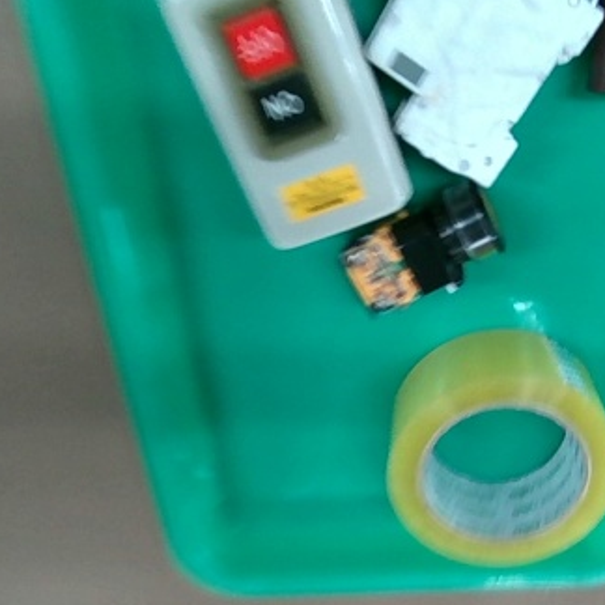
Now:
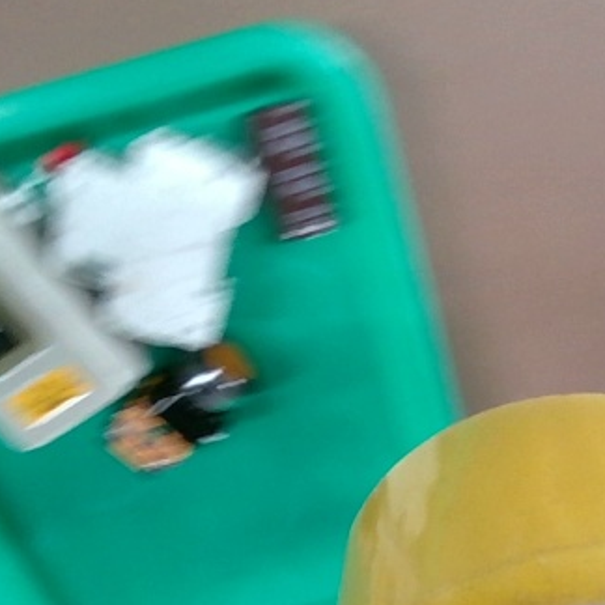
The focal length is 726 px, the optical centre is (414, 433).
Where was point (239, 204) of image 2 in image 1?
[586, 37]
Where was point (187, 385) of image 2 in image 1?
[457, 224]
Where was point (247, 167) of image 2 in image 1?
[598, 0]
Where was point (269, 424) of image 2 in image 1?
[493, 293]
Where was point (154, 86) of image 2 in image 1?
out of view
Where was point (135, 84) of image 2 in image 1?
out of view
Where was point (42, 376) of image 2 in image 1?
[328, 170]
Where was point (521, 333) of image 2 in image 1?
out of view
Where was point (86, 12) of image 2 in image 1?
out of view
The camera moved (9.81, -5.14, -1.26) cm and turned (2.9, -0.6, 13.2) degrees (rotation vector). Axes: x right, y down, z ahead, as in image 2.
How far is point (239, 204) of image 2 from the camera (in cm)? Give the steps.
Match in image 1: (586, 37)
Lens distortion: small
With the camera's turn undone = (586, 37) rotated by (-2.9, 0.6, -13.2) degrees = (501, 54)
Disparity in x = 501 - 239 = 262 px
Pixels from centre = 501 - 414 = 87 px
Depth = (focal length * move right - pixels from centre * move ahead) / disparity = (726 * 9.81 - 87 * (-1.26)) / 262 = (7122.06 - (-109.62)) / 262 = 7231.68 / 262 = 27.6 cm
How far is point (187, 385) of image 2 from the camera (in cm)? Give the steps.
Match in image 1: (457, 224)
Lens distortion: small
With the camera's turn undone = (457, 224) rotated by (-2.9, 0.6, -13.2) degrees = (420, 258)
Disparity in x = 420 - 187 = 233 px
Pixels from centre = 420 - 414 = 6 px
Depth = (focal length * move right - pixels from centre * move ahead) / disparity = (726 * 9.81 - 6 * (-1.26)) / 233 = (7122.06 - (-7.56)) / 233 = 7129.62 / 233 = 30.6 cm
